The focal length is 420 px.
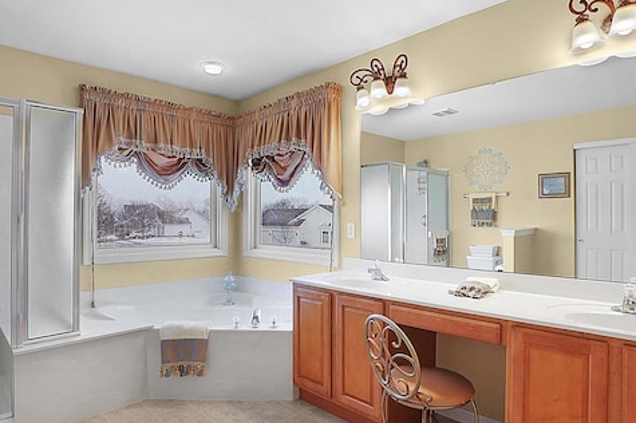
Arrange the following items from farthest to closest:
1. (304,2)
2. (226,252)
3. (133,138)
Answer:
(226,252) > (133,138) > (304,2)

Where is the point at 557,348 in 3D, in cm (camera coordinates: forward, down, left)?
(164, 55, -96)

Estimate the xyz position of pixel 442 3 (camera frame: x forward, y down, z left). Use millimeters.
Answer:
(2410, -1198, -719)

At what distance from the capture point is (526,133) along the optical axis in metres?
2.29

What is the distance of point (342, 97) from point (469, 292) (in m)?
1.81

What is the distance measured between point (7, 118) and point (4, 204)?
75 cm

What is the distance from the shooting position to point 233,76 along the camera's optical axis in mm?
3646

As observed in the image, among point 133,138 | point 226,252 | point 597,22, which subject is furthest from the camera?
point 226,252

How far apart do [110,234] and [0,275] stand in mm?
811

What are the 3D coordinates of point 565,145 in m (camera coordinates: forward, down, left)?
(2.15, -0.34, -1.29)

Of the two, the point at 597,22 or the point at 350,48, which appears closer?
the point at 597,22

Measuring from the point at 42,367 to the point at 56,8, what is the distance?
2141mm

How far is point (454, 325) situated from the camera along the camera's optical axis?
77.1 inches

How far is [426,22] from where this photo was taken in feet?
8.63

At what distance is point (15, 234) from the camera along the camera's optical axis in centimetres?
259

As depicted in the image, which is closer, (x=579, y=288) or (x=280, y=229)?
(x=579, y=288)

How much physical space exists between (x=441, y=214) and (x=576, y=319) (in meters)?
1.00

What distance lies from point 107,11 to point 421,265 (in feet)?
8.23

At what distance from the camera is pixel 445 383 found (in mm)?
2027

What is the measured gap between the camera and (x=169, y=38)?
2.91 m

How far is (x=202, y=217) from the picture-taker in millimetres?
4303

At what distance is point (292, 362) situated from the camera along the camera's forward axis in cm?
288

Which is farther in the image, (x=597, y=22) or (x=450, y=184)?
(x=450, y=184)
